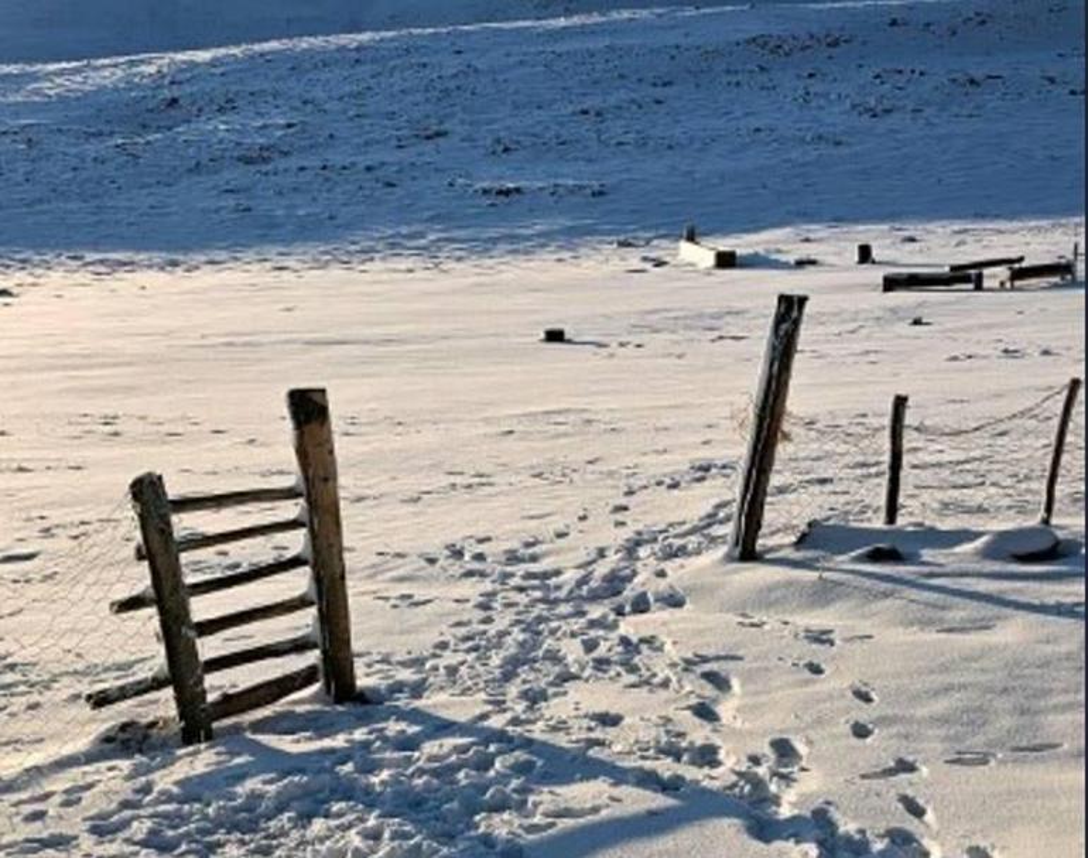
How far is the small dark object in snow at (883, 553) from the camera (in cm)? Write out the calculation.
Opposite edges: (861, 554), (904, 554)
Real size ≈ 25.3 cm
Size in pixels = 904 − 861 = 43 px
Focal length ≈ 1480 px
Depth = focal length × real size ÷ size in pixels = 1480 × 25.3 ÷ 43 = 870.8 cm
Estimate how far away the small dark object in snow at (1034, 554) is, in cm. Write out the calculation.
Opposite edges: (1012, 559), (1062, 541)
Real size ≈ 30.1 cm
Size in pixels = √((1062 − 1012)² + (559 − 541)²) = 53 px
Depth = focal length × real size ÷ size in pixels = 1480 × 30.1 ÷ 53 = 840.5 cm
